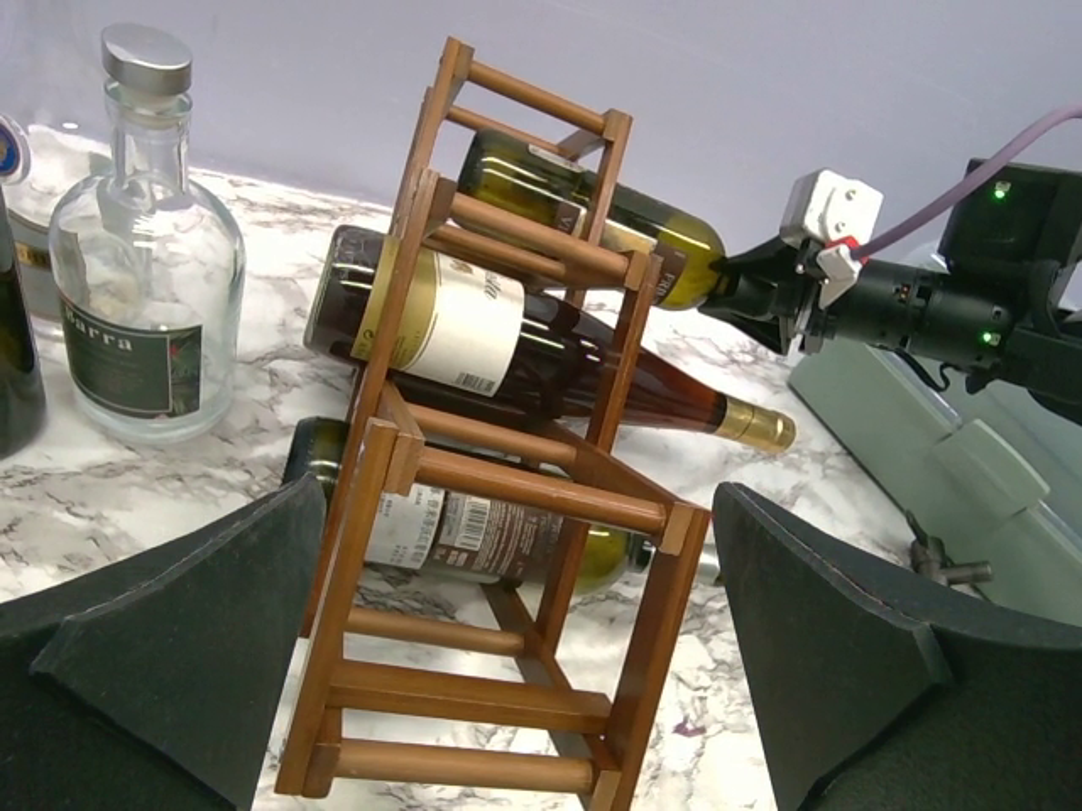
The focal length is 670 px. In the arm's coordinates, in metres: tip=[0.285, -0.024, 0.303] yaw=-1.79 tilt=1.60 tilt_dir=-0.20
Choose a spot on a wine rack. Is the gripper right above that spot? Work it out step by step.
Wine rack: pixel (599, 734)
Where the gripper would land: (384, 691)
Gap right in the picture ≈ 0.089 m
Gap up in the picture ≈ -0.004 m
Picture right, in the arm's axes = (cos(yaw), sin(yaw)) = (cos(-1.79), sin(-1.79)) = (-0.217, -0.976)
Picture up, in the arm's axes = (-sin(yaw), cos(yaw)) = (0.976, -0.217)
Move = gap right × picture right + gap up × picture up = 0.089 × (-0.217, -0.976) + (-0.004) × (0.976, -0.217) = (-0.023, -0.086) m
New position = tip + move = (0.285, -0.024) + (-0.023, -0.086) = (0.262, -0.110) m
Distance to move = √((-0.023)² + (-0.086)²) = 0.089 m
Lined up (within 0.02 m)? 0.089 ≥ 0.02, so no
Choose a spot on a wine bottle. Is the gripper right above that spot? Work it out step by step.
Wine bottle: pixel (482, 345)
Where the gripper would land: (384, 691)
Gap right in the picture ≈ 0.020 m
Gap up in the picture ≈ 0.178 m
Picture right, in the arm's axes = (cos(yaw), sin(yaw)) = (cos(-1.79), sin(-1.79)) = (-0.217, -0.976)
Picture up, in the arm's axes = (-sin(yaw), cos(yaw)) = (0.976, -0.217)
Move = gap right × picture right + gap up × picture up = 0.020 × (-0.217, -0.976) + 0.178 × (0.976, -0.217) = (0.169, -0.058) m
New position = tip + move = (0.285, -0.024) + (0.169, -0.058) = (0.454, -0.082) m
Distance to move = √(0.169² + (-0.058)²) = 0.179 m
Lined up (within 0.02 m)? 0.179 ≥ 0.02, so no
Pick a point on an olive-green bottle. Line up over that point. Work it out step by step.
Olive-green bottle: pixel (433, 531)
Where the gripper would land: (384, 691)
Gap right in the picture ≈ 0.022 m
Gap up in the picture ≈ 0.104 m
Picture right, in the arm's axes = (cos(yaw), sin(yaw)) = (cos(-1.79), sin(-1.79)) = (-0.217, -0.976)
Picture up, in the arm's axes = (-sin(yaw), cos(yaw)) = (0.976, -0.217)
Move = gap right × picture right + gap up × picture up = 0.022 × (-0.217, -0.976) + 0.104 × (0.976, -0.217) = (0.097, -0.044) m
New position = tip + move = (0.285, -0.024) + (0.097, -0.044) = (0.382, -0.068) m
Distance to move = √(0.097² + (-0.044)²) = 0.107 m
Lined up already (within 0.02 m)? 0.107 ≥ 0.02, so no
